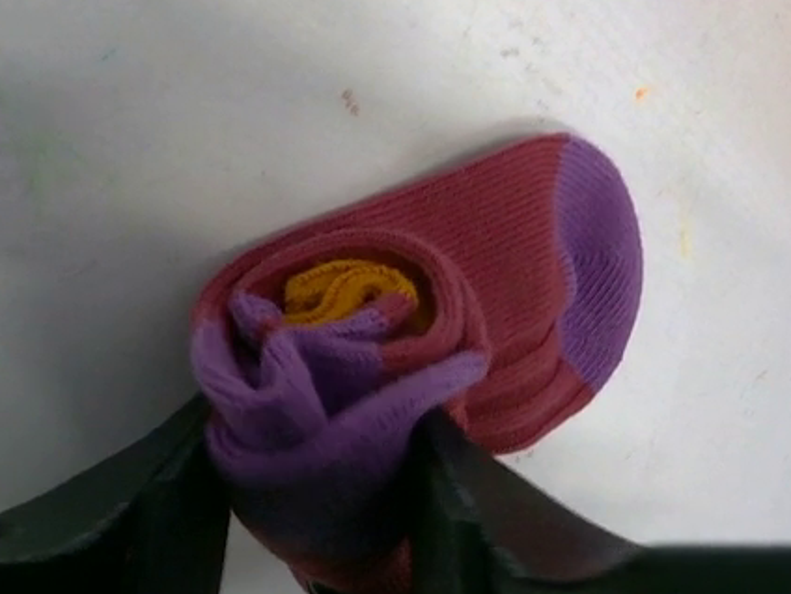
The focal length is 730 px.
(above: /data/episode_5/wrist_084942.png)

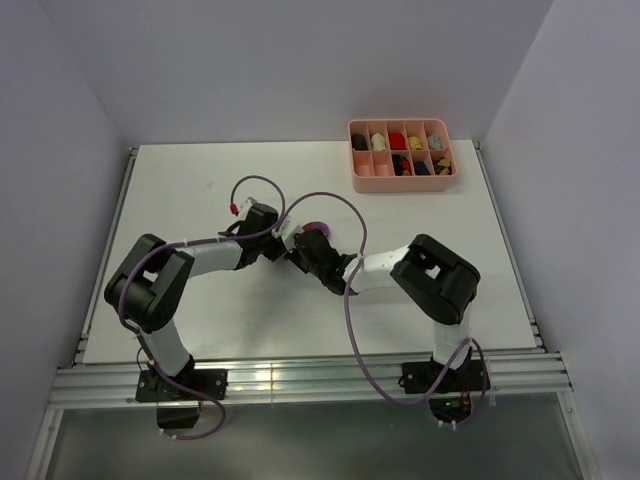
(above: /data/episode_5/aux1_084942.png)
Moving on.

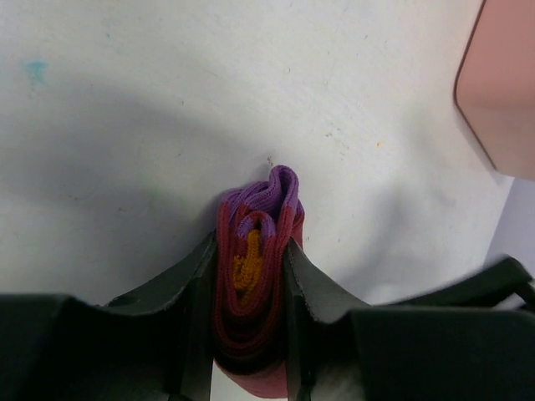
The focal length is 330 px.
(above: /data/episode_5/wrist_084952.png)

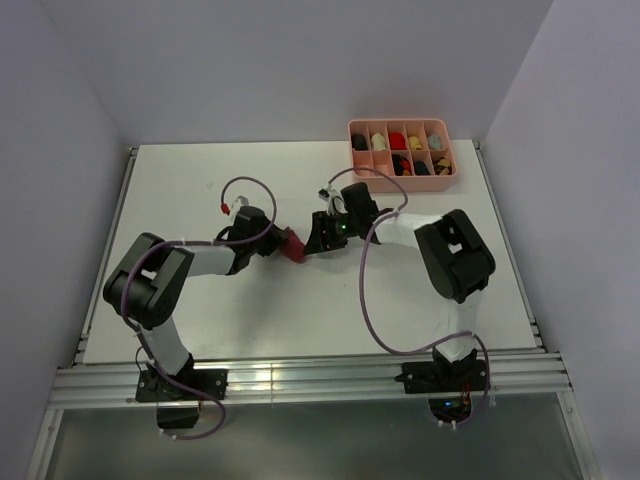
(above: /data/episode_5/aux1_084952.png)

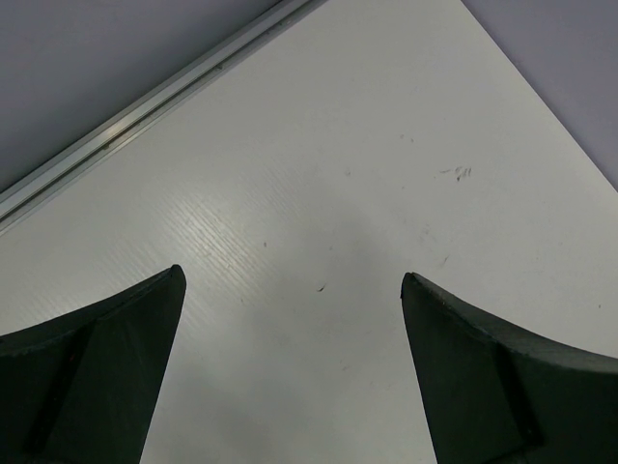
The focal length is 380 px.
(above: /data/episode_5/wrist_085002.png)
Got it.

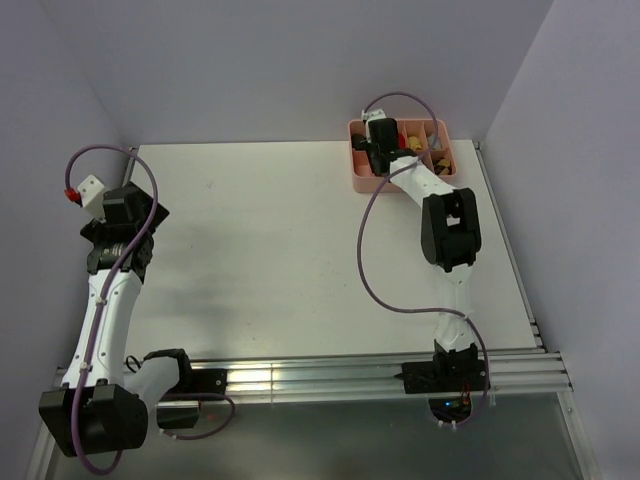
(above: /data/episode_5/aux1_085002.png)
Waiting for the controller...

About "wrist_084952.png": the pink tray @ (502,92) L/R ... right
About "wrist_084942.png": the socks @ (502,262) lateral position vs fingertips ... 4.2 cm right
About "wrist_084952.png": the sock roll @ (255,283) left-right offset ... 0.2 cm right
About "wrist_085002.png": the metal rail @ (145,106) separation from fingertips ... 30.6 cm
